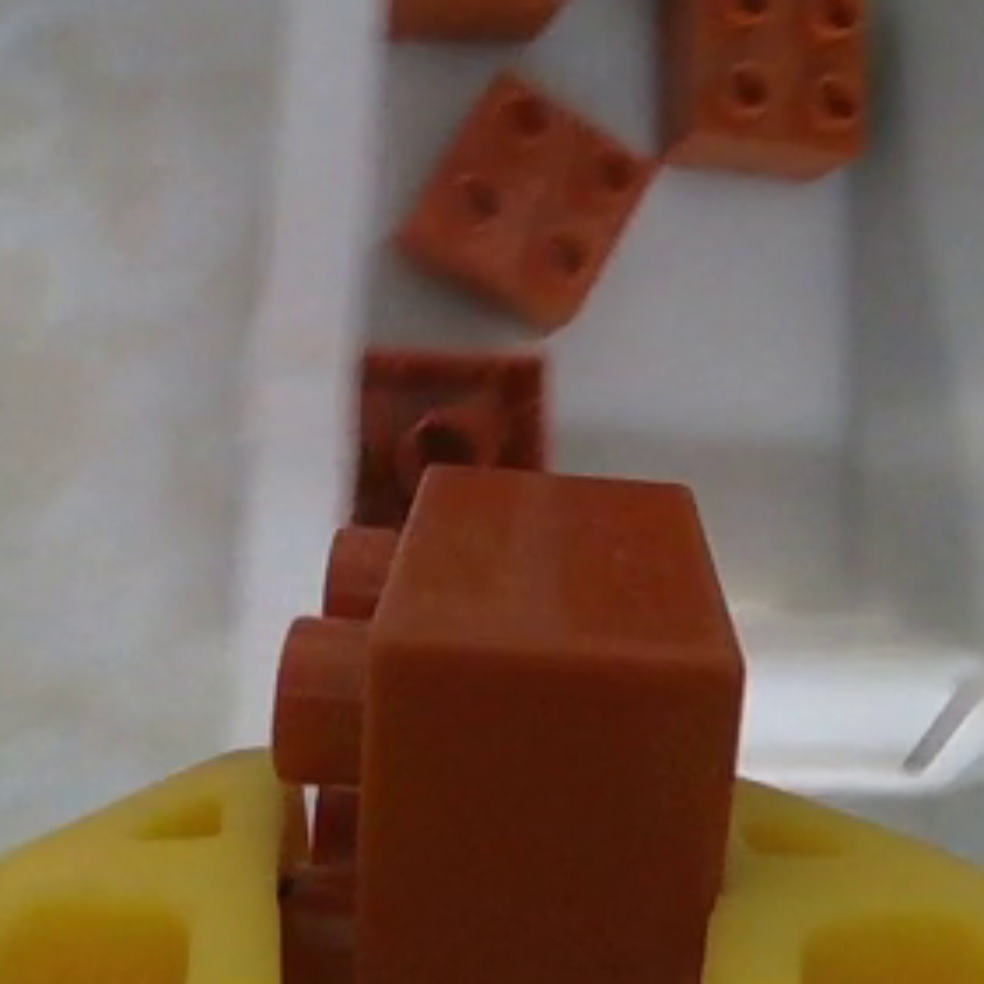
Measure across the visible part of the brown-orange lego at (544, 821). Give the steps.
Physical size ≈ 1.9 cm
Edge pixels: (355, 806), (725, 836)
Size in pixels = sqrt((725 - 355)^2 + (836 - 806)^2) = 371 px
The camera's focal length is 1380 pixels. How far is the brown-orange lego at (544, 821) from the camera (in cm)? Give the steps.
Depth = focal length * physical size / size in pixels = 1380 * 1.9 / 371 = 7.1 cm
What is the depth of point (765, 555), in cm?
24.4
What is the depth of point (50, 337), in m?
0.225
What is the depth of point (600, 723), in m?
0.070
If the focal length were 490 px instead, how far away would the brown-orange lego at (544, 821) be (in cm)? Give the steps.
Depth = focal length * physical size / size in pixels = 490 * 1.9 / 371 = 2.5 cm
